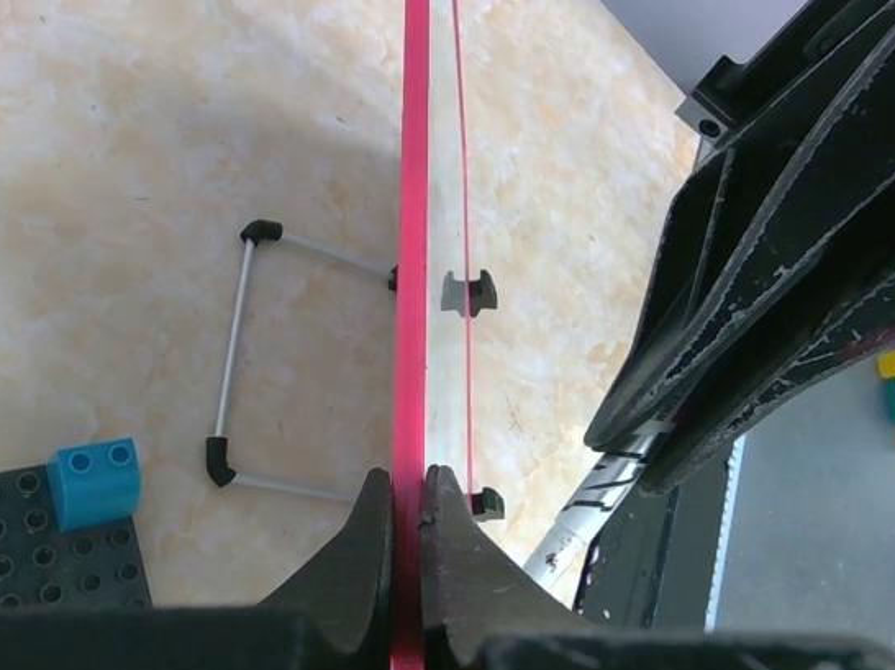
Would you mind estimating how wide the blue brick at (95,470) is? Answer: About 35 millimeters
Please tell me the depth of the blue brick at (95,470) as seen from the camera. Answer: About 292 millimeters
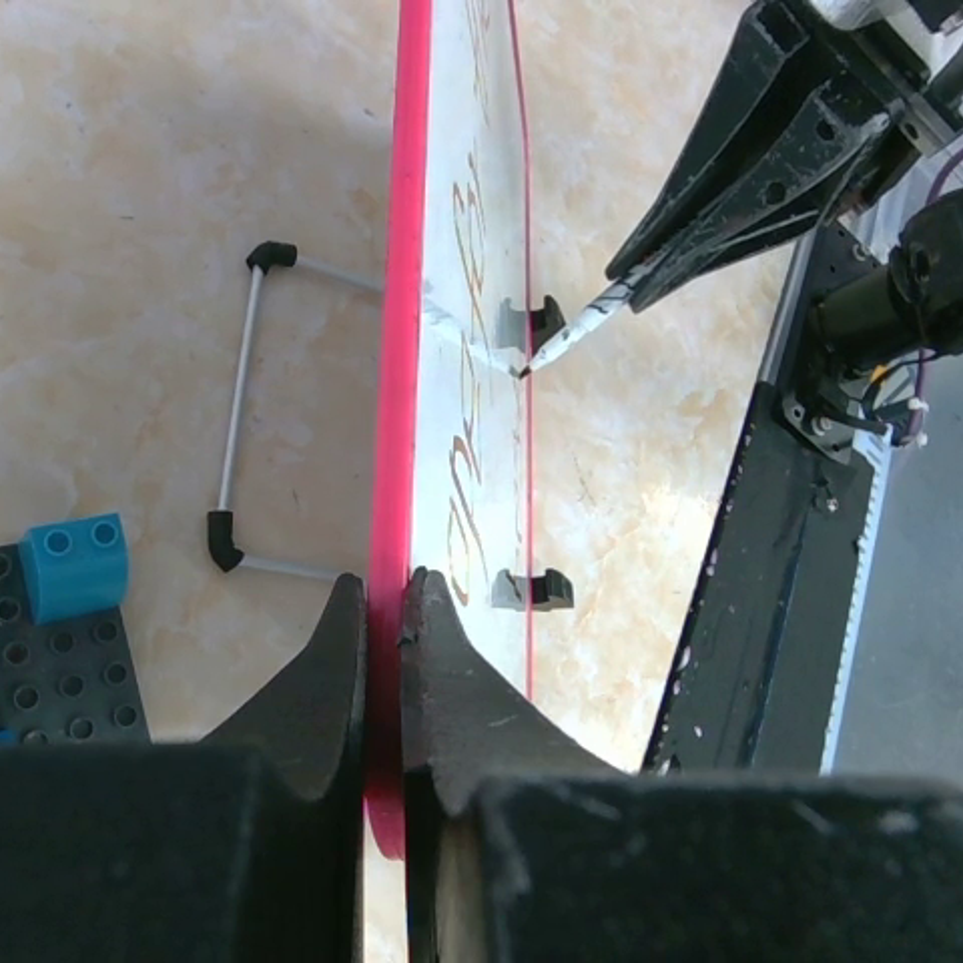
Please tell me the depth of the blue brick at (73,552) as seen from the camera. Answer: About 299 millimeters
